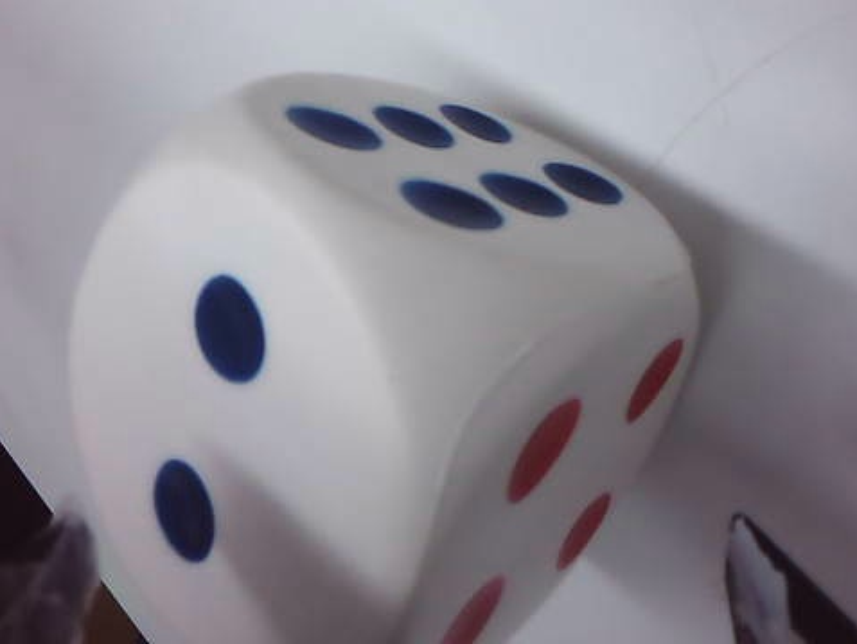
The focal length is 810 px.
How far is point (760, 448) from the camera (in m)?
0.154
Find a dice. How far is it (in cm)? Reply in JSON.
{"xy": [383, 333], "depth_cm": 10.0}
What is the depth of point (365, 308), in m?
0.101
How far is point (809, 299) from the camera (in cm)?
14.6
